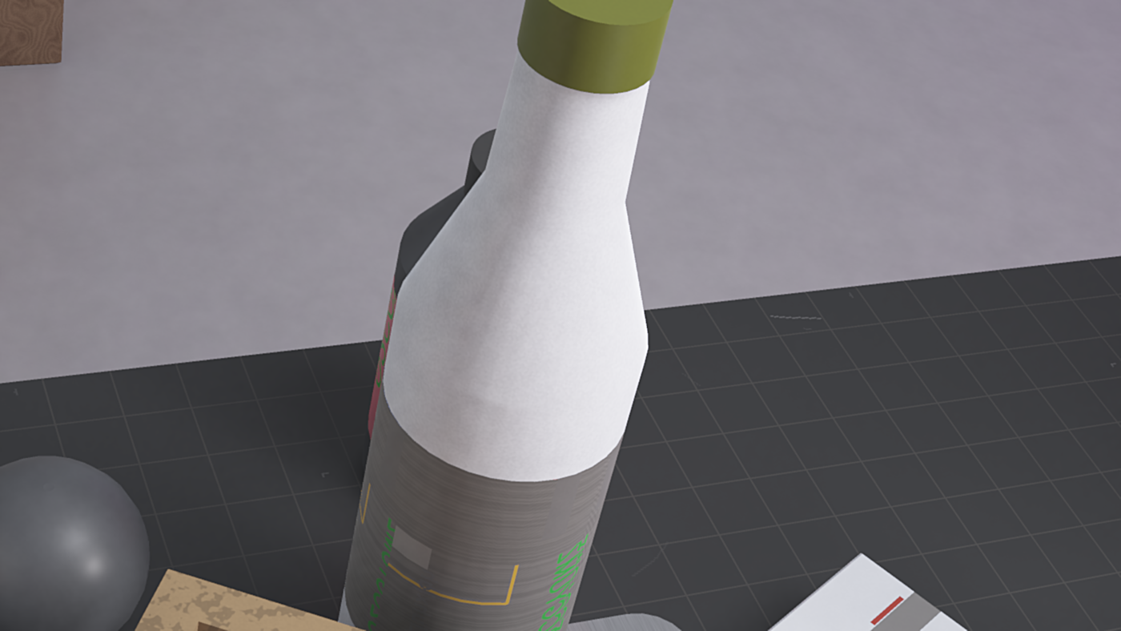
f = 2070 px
Query: Calculate the distance from the point at (313, 97) to the bottle at (515, 348). Report lengths in cm.
Result: 166.6cm
Query: What's nearer the camera in this picture, the point at (162, 600) or the point at (313, 97)?
Result: the point at (162, 600)
Query: Check whether the distance from the camera to the bottle at (515, 348) exceeds 110cm. Yes or no?
Result: no
Query: Looking at this photo, is the point at (949, 395) farther from the camera than the point at (413, 369)? Yes or no?
Result: yes
